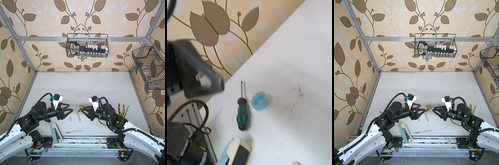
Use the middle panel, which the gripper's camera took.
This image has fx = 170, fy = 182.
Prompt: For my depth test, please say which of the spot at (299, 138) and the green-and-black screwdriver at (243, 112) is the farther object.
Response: green-and-black screwdriver at (243, 112)

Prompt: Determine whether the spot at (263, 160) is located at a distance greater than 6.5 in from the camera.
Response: Yep.

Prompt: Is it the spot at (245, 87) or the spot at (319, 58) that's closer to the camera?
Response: spot at (319, 58)

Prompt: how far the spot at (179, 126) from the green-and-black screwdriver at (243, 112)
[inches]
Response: 6.3

